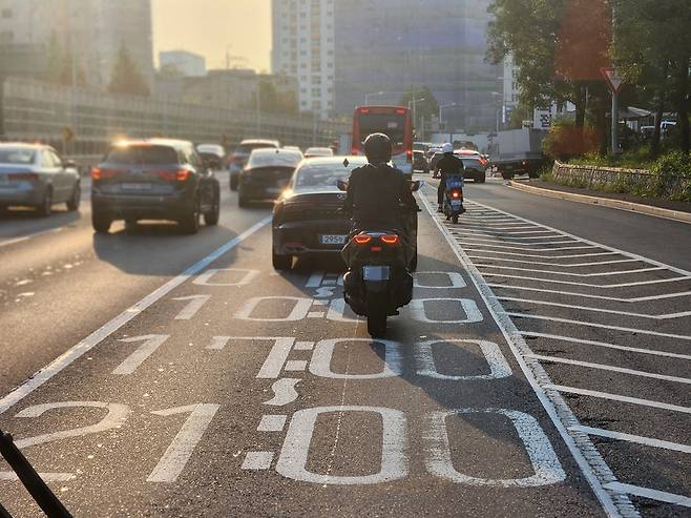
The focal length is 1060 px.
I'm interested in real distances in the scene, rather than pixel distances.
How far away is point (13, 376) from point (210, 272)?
6310 millimetres

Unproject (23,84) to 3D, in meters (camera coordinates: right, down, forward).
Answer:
(-19.37, -10.49, 63.94)

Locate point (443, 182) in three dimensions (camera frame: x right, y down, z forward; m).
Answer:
(2.07, -1.61, 22.38)

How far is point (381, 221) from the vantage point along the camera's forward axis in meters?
8.96

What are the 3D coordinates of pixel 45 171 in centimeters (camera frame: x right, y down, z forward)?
(-686, -199, 2431)

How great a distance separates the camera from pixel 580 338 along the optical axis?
8.58 meters

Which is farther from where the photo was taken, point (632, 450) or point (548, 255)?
point (548, 255)

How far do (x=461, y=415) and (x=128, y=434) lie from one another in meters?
1.85

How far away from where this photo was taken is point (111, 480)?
4.77 metres

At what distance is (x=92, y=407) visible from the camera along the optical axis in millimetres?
6230

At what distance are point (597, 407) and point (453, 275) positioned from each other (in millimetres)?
6780

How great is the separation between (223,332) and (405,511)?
4690 millimetres

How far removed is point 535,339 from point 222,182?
144 ft

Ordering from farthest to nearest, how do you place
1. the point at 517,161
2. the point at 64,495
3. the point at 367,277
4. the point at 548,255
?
the point at 517,161 > the point at 548,255 > the point at 367,277 > the point at 64,495

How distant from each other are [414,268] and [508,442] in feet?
26.5

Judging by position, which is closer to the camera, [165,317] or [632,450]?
[632,450]

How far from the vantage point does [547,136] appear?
186 feet

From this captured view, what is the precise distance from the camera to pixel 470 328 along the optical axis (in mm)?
9039

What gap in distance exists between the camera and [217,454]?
5.18m

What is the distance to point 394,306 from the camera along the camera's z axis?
876 cm

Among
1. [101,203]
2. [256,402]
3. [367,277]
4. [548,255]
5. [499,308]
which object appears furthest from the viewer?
[101,203]

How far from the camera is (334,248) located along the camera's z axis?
13203 mm

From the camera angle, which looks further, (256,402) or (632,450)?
(256,402)
